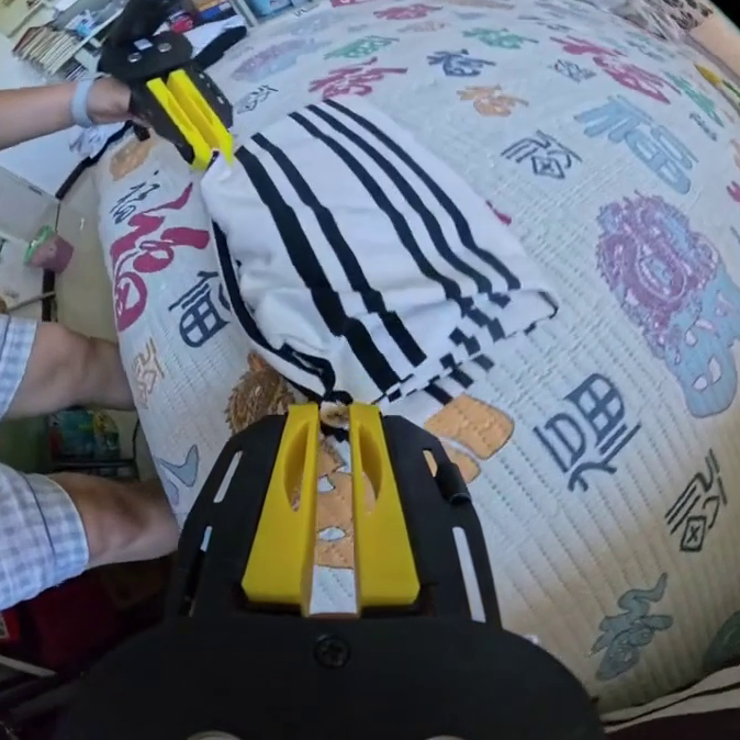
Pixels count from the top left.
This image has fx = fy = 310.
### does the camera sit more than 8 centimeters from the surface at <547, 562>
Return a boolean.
true

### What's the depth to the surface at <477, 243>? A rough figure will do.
In this image, the depth of the surface at <477, 243> is roughly 17 centimeters.

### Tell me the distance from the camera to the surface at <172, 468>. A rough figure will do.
The distance between the lens and the surface at <172, 468> is 19 centimeters.

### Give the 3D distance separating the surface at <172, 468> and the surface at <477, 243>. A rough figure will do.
The surface at <477, 243> lies at a distance from the surface at <172, 468> of about 26 centimeters.

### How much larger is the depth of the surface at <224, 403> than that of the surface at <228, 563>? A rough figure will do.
How much farther the surface at <224, 403> is than the surface at <228, 563> from the camera: 14 centimeters.

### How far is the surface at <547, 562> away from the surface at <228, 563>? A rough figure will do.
The estimated distance from the surface at <228, 563> to the surface at <547, 562> is 17 centimeters.

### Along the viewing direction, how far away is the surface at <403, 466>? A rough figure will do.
The z-distance from the camera to the surface at <403, 466> is 9 centimeters.

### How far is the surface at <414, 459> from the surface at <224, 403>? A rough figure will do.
The distance from the surface at <414, 459> to the surface at <224, 403> is 15 centimeters.

